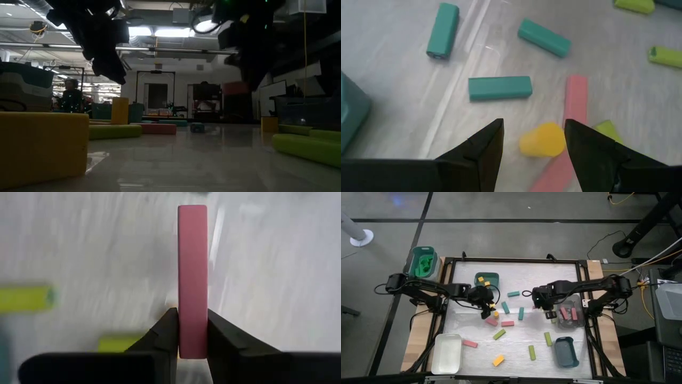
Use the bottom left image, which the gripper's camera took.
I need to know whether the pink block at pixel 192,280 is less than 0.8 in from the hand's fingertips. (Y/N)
N
